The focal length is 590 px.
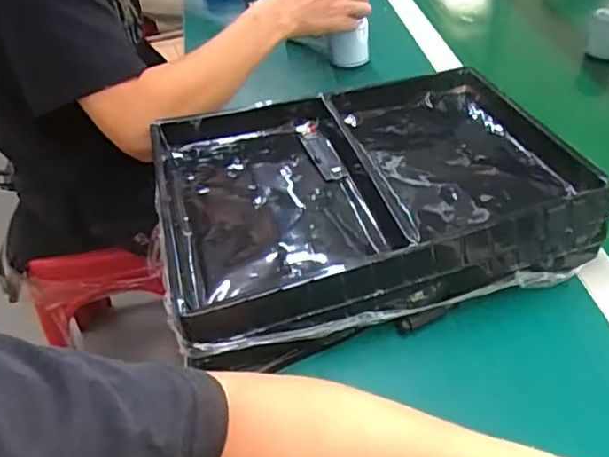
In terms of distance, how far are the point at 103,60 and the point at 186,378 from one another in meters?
0.443

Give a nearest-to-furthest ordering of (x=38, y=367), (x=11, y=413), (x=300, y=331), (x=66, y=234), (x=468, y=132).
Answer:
(x=11, y=413) < (x=38, y=367) < (x=300, y=331) < (x=468, y=132) < (x=66, y=234)

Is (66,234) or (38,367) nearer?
(38,367)

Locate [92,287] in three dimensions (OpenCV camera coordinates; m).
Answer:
(-0.351, 0.099, 1.037)

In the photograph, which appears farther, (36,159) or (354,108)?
(36,159)

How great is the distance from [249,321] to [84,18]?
384mm

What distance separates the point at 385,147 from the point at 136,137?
0.269 m

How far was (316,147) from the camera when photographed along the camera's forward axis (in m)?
0.597

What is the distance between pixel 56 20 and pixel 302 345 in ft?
1.452

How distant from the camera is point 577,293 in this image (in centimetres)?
51.2

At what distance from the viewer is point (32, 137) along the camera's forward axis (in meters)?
0.850

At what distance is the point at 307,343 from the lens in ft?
1.522

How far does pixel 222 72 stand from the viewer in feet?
2.252

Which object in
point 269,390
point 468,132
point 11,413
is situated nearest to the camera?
point 11,413

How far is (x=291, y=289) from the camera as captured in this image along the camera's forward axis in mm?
440

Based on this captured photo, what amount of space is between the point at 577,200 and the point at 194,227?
0.335 metres

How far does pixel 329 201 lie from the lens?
55.5 cm

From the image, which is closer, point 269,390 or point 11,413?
point 11,413

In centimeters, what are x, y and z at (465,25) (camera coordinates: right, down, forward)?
(44.5, -56.1, 157.9)

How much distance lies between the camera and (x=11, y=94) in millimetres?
808

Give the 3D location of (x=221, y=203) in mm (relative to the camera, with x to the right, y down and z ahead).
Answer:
(-77, -24, 569)

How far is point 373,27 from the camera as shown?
0.868 metres

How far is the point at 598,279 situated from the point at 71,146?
0.692 metres
